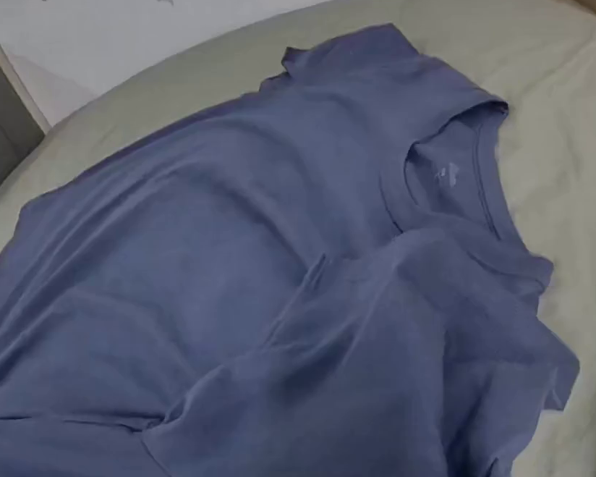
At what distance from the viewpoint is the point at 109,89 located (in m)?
1.22

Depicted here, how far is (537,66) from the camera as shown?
37.6 cm

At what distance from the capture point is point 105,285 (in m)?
0.33

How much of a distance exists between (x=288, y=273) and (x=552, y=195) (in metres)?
0.18

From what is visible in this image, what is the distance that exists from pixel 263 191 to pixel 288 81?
234 mm

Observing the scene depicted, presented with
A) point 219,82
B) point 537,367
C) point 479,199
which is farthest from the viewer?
point 219,82

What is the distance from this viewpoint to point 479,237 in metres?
0.22

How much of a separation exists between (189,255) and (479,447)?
0.24m

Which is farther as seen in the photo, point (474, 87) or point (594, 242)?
point (474, 87)

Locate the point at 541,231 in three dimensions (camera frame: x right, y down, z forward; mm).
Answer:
(141, -10, 213)

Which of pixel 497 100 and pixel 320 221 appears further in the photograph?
pixel 497 100

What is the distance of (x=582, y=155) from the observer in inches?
9.83

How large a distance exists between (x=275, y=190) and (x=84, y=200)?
1.003ft

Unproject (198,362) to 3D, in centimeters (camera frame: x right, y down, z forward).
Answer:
(-6.0, 6.9, 23.0)

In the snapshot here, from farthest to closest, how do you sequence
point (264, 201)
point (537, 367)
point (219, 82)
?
point (219, 82), point (264, 201), point (537, 367)

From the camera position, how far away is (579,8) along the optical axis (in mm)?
532

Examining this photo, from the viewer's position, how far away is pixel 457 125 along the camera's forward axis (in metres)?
0.31

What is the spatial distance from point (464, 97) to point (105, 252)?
0.35 metres

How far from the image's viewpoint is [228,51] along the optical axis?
84.0cm

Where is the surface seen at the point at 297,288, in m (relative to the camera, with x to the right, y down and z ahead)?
(0.000, 0.028, 0.234)

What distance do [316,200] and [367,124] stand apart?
101mm

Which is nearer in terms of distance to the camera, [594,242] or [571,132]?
[594,242]

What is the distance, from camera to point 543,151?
0.27 m
